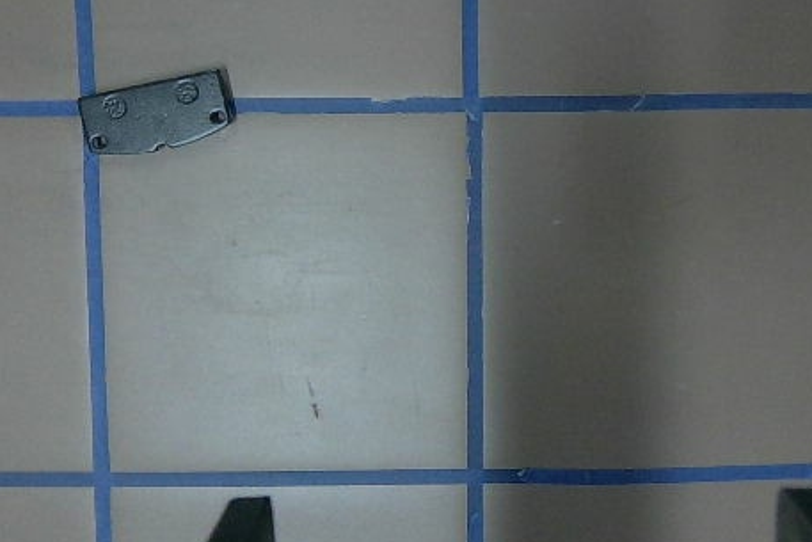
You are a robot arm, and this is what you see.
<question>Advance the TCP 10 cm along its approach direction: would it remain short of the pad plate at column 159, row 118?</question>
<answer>Yes.</answer>
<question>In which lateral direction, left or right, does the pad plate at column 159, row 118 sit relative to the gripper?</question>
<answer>Left.</answer>
